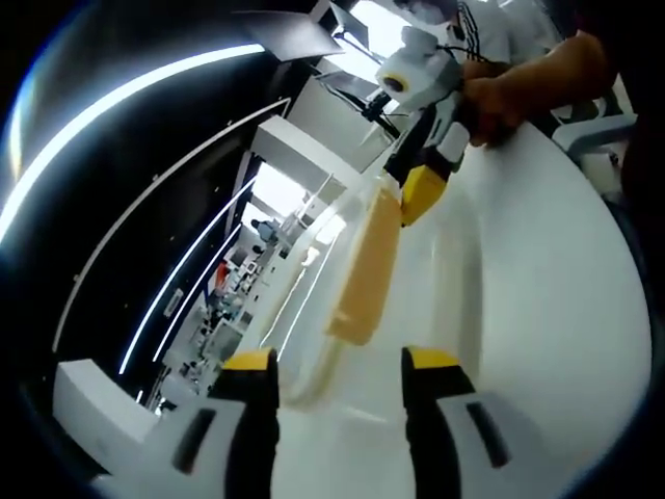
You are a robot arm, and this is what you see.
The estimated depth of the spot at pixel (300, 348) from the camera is 0.3 meters.
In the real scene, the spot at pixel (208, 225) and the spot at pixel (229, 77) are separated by 3.7 meters, point to point.
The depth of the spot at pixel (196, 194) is 3.6 meters.
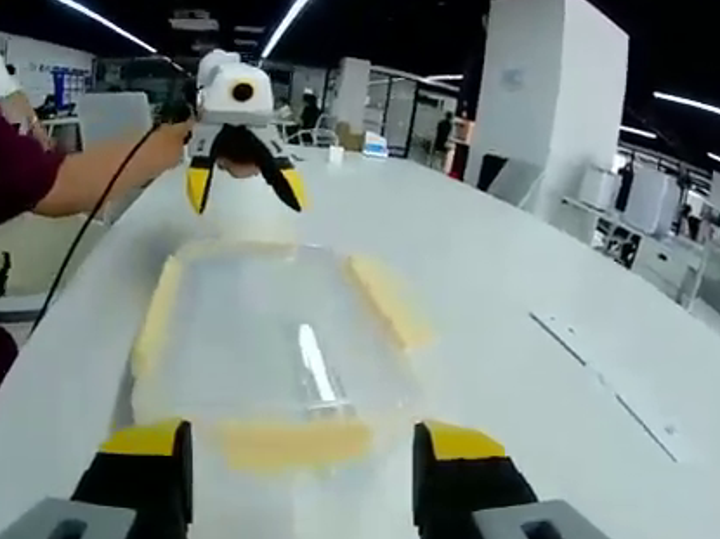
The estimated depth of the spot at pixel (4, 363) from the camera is 0.3 meters.
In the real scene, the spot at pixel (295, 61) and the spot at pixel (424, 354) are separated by 6.7 meters, point to point.
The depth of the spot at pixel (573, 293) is 0.6 meters.
